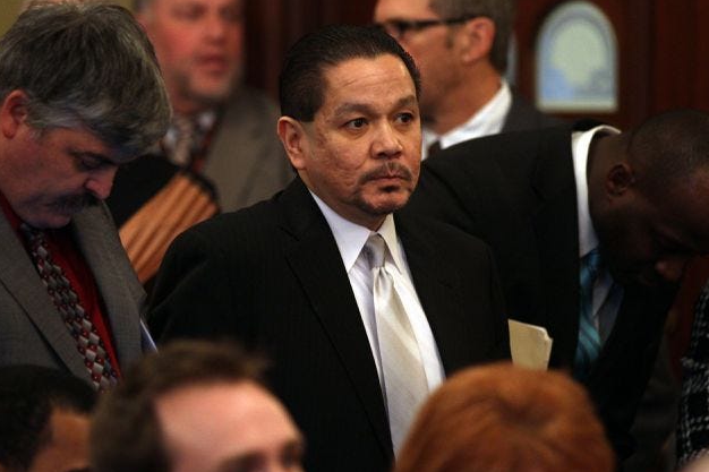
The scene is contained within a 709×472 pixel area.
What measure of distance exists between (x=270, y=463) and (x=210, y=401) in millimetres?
167

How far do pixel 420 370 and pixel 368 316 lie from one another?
179 millimetres

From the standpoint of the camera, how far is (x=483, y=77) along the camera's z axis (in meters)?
12.0

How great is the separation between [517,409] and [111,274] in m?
2.46

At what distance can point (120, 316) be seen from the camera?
8.20 m

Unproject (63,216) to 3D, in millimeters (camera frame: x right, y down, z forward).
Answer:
(-572, -38, 7973)

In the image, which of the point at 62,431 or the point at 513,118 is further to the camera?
the point at 513,118

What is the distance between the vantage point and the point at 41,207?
25.9ft

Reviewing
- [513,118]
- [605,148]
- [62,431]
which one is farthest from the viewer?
[513,118]

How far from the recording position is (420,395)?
8.20 m

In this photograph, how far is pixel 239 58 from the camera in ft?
43.5

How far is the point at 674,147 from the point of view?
31.7 feet

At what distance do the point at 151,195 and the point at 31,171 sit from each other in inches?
123

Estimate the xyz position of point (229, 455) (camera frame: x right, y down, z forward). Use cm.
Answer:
(-18, 31, 571)

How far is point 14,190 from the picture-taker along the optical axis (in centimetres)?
786

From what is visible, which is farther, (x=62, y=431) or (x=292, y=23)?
(x=292, y=23)

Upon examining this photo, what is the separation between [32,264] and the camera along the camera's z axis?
25.9 feet

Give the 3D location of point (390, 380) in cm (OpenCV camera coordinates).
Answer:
(7, 29, 820)

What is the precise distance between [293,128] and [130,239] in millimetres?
2072

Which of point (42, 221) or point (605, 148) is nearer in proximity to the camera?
point (42, 221)

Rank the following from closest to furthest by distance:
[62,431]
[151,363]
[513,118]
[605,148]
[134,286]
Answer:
[151,363]
[62,431]
[134,286]
[605,148]
[513,118]

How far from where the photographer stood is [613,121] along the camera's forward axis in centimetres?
1345

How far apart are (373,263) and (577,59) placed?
5239 millimetres
